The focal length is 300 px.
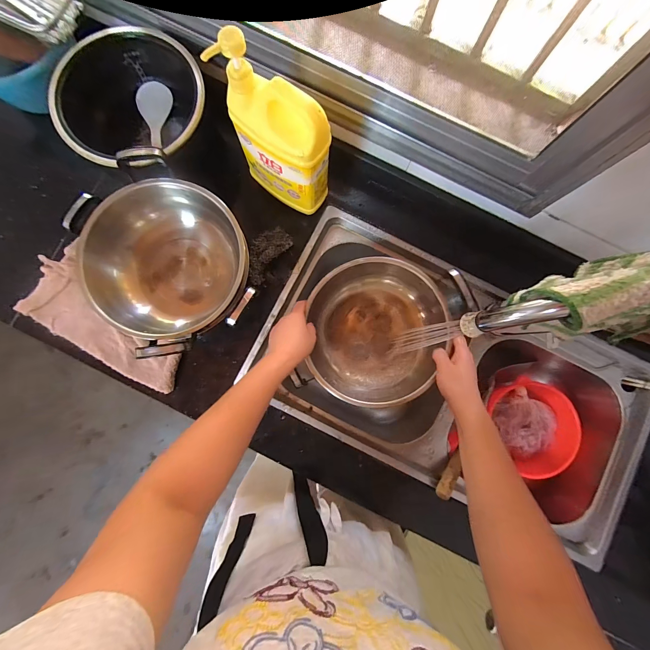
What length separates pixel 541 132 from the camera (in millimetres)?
535

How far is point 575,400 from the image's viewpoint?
0.694 m

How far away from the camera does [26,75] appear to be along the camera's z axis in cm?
50.5

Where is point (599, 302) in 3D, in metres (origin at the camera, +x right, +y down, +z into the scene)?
(0.215, -0.018, 0.237)

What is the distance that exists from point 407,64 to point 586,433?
2.716 ft

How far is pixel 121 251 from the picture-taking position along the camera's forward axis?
500 millimetres

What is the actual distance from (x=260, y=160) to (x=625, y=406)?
2.702 ft

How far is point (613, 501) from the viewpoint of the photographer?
56.5cm

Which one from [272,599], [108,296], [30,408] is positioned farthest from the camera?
[30,408]

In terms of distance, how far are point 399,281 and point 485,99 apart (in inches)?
14.07

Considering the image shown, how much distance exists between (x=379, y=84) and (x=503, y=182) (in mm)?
246

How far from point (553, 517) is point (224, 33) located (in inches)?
36.88

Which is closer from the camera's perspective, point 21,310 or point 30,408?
point 21,310

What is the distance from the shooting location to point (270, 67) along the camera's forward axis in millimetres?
472

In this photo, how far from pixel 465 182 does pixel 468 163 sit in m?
0.033

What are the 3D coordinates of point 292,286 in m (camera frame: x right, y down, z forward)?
(-0.063, -0.075, 0.592)

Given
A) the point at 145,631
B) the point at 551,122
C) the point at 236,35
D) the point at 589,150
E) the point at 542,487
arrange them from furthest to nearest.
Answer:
the point at 542,487, the point at 551,122, the point at 589,150, the point at 236,35, the point at 145,631

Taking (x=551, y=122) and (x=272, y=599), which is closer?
(x=272, y=599)

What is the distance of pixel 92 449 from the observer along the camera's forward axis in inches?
46.71

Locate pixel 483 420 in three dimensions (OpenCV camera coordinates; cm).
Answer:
(21.7, 13.1, 41.5)

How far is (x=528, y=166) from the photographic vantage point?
0.446 metres

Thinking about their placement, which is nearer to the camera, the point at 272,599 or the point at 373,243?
the point at 272,599

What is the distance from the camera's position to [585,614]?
0.922ft
